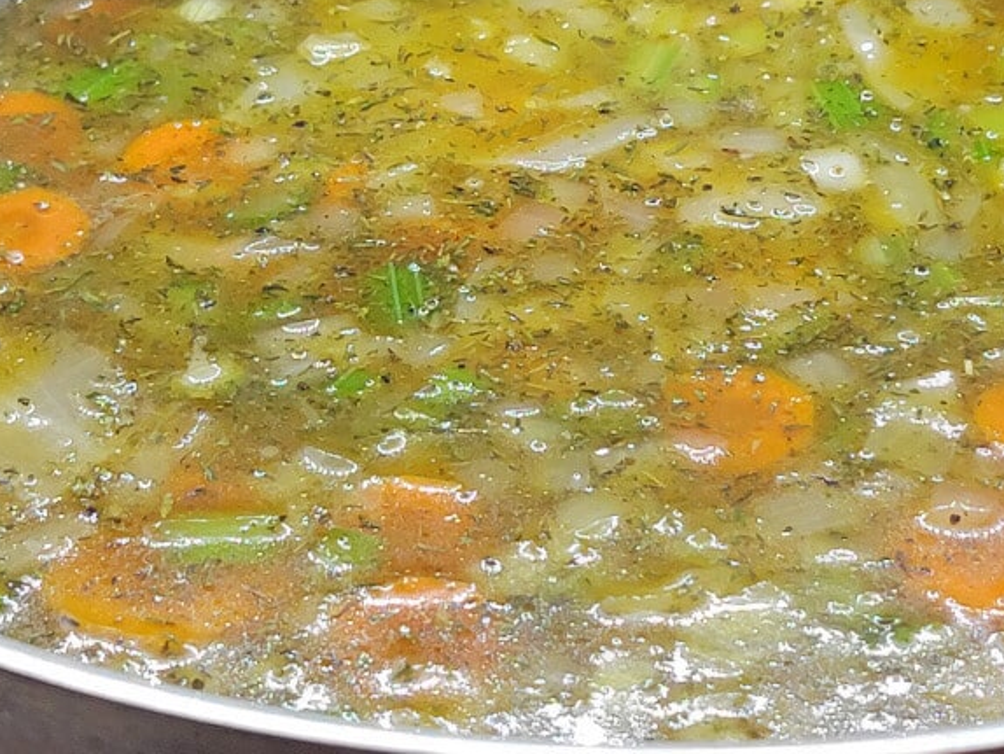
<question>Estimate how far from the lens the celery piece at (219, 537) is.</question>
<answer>About 37 cm.</answer>
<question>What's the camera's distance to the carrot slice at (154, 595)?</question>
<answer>About 37 cm.</answer>
